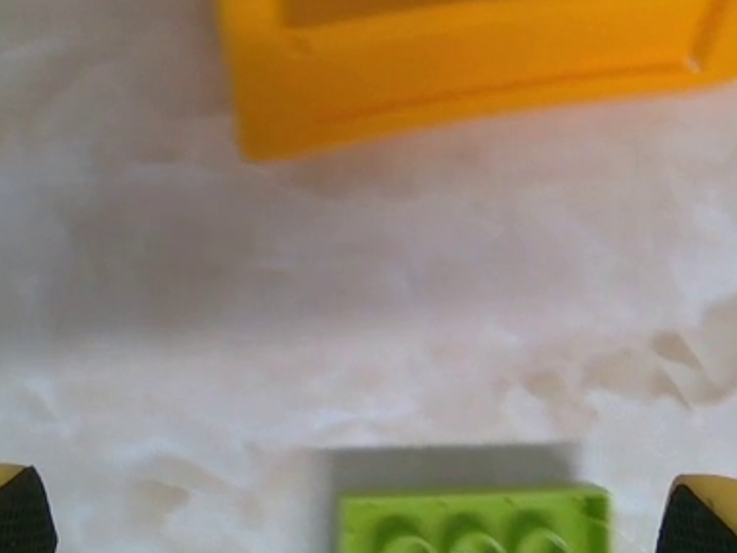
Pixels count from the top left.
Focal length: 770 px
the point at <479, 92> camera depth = 16.2 centimeters
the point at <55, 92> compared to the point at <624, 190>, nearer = The point at <55, 92>
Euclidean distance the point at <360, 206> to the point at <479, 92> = 4.3 centimeters
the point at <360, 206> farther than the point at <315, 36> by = 4.5 centimeters
